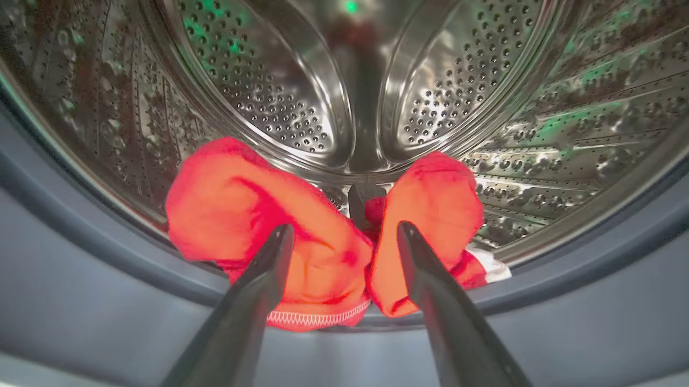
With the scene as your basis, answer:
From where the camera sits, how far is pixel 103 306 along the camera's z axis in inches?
5.12

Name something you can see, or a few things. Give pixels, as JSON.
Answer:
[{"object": "clothes", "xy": [242, 203]}, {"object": "steel drum", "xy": [269, 80]}, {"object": "grey rubber ring", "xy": [81, 268]}]

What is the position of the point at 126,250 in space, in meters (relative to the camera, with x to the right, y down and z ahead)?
(-0.129, 0.023, 0.151)

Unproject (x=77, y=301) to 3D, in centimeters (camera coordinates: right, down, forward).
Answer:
(-13.0, 4.4, 12.2)

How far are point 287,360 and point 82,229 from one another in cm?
14.1

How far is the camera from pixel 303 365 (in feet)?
0.555

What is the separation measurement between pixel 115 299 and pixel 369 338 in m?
0.153

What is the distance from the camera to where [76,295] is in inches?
4.84

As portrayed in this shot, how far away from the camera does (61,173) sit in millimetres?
134

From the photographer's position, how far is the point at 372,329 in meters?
0.186

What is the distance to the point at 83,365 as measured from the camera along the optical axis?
115mm

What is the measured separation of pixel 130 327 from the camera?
13.4 cm

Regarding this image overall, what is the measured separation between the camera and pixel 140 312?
0.464 feet

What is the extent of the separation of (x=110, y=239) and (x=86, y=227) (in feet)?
0.042
